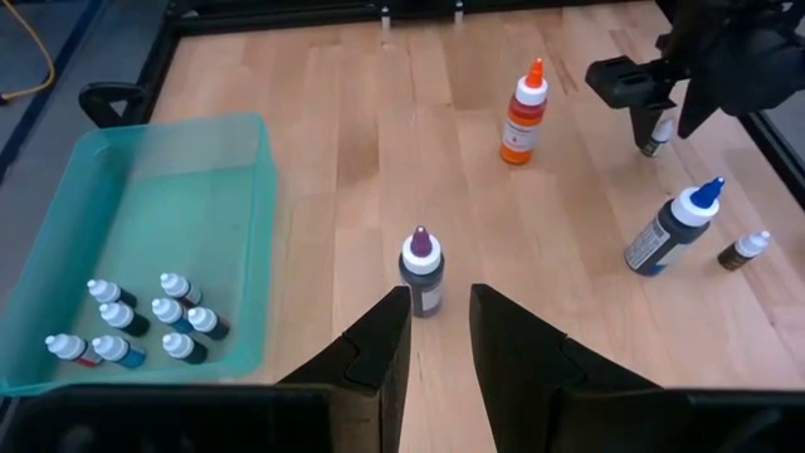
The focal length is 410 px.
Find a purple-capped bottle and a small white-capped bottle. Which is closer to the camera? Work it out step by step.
Purple-capped bottle: pixel (420, 256), depth ≈ 28.5 cm
Small white-capped bottle: pixel (177, 287), depth ≈ 34.6 cm
Comparison: 28.5 < 34.6
Closer: purple-capped bottle
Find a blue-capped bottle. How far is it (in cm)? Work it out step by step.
Location: (688, 212)
Edge pixels: (661, 207), (693, 239)
Size in pixels = sqrt((693 - 661)^2 + (239 - 207)^2) = 45 px
Real size ≈ 3.4 cm
Depth = focal length * real size / size in pixels = 410 * 3.4 / 45 = 31.0 cm
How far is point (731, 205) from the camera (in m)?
0.41
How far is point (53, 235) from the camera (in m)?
0.35
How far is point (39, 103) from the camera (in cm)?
183.3
